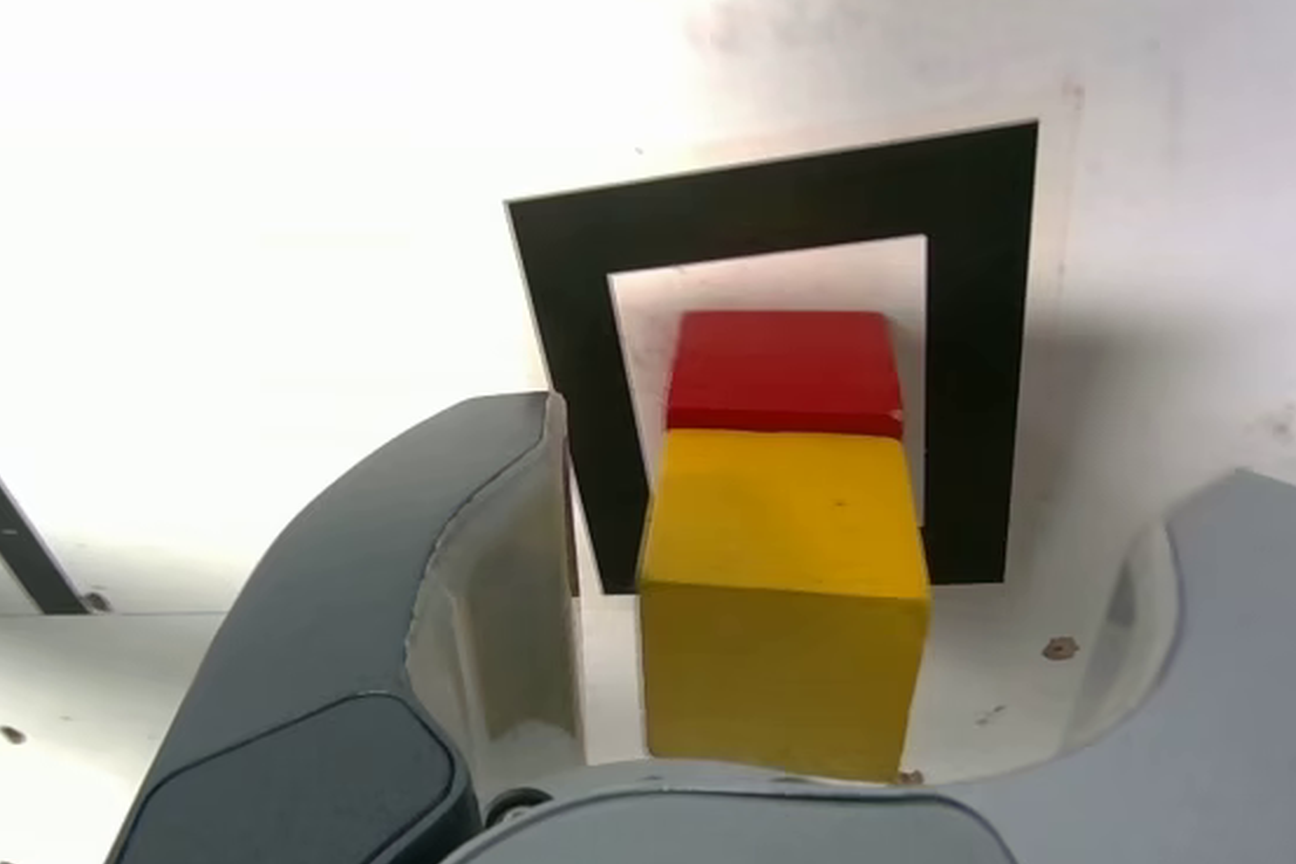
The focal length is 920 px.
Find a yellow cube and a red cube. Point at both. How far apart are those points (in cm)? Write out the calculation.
Yellow cube: at (781, 588), depth ≈ 12.5 cm
Red cube: at (755, 368), depth ≈ 16.7 cm
Difference in the image plane ≈ 3.6 cm
Depth difference = 16.7 - 12.5 = 4.2 cm
Distance = sqrt(difference in the image plane^2 + depth difference^2) = sqrt(3.6^2 + 4.2^2) = 5.5 cm
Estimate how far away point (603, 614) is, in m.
0.25
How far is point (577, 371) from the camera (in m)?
0.20
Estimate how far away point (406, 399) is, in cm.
21.7
